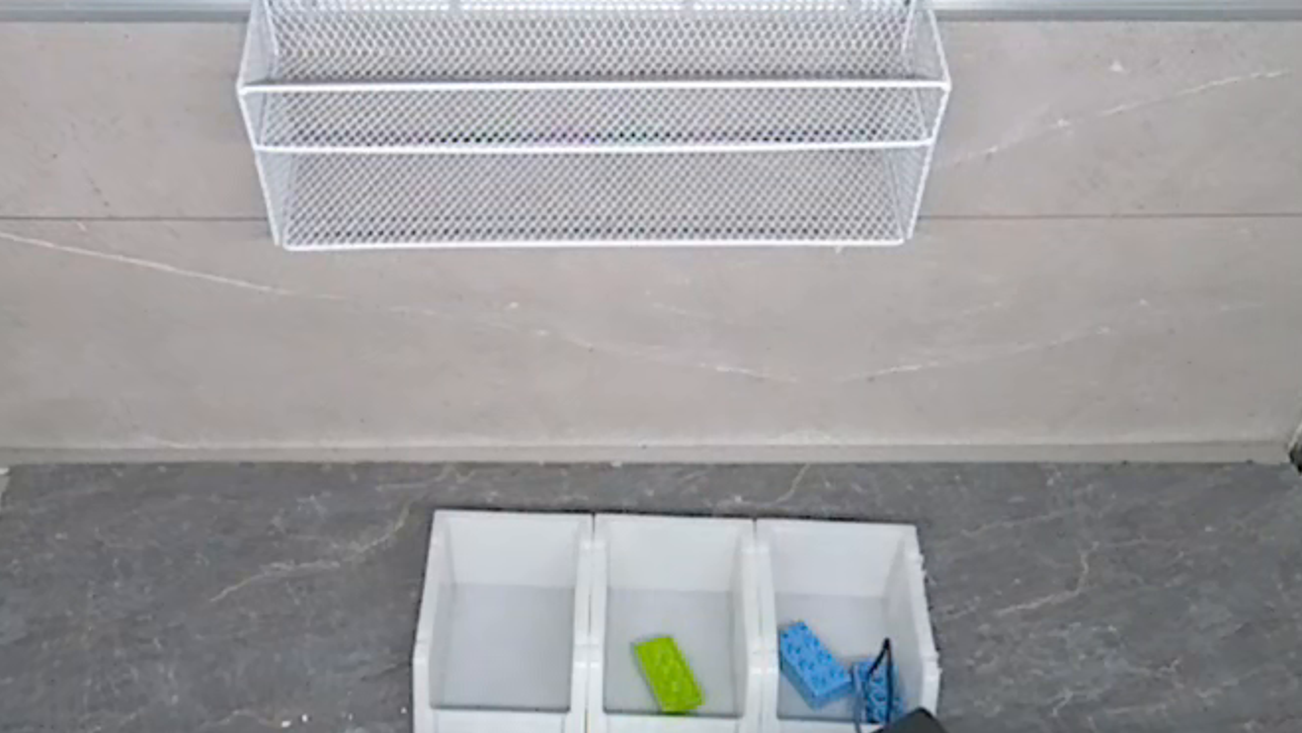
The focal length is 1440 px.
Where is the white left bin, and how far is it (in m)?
(500, 660), 1.088 m
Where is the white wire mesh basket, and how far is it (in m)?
(820, 133), 0.898 m
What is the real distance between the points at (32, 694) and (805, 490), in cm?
63.8
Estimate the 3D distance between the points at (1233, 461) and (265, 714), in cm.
85.2
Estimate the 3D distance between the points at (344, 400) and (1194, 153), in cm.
69.4
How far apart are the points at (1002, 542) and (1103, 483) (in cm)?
11.7
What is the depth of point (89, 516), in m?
1.20
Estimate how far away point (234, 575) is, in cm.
115.9
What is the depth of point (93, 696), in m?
1.08
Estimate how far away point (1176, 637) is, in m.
1.12
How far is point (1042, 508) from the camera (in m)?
1.20
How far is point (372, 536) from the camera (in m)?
1.18
